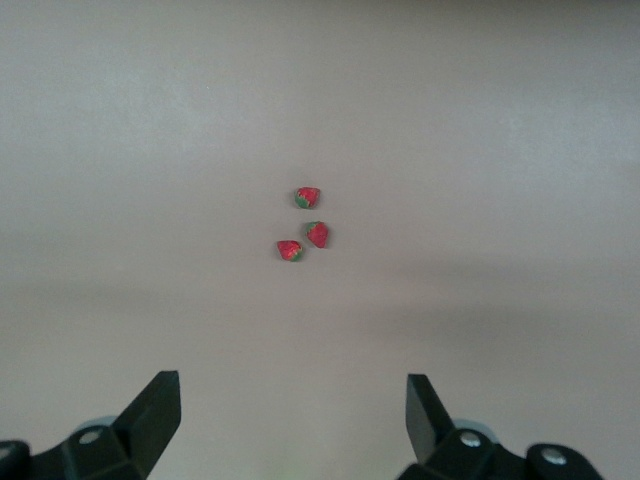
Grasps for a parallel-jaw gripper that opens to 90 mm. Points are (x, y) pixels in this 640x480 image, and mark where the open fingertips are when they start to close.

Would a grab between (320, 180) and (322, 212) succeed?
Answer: No

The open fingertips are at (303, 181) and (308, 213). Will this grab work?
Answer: Yes

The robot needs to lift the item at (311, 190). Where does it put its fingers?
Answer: [[290, 189], [321, 204]]

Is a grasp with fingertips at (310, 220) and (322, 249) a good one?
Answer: Yes

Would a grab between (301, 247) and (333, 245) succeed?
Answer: No

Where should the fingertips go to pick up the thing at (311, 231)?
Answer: [[300, 234], [333, 234]]

